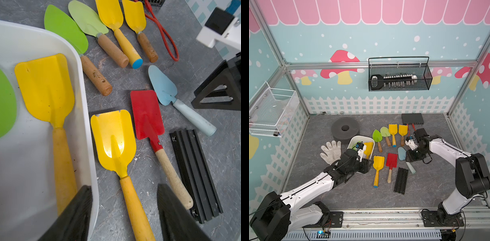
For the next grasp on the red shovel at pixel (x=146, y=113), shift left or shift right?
right
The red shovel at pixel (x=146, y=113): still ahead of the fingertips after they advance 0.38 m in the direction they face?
no
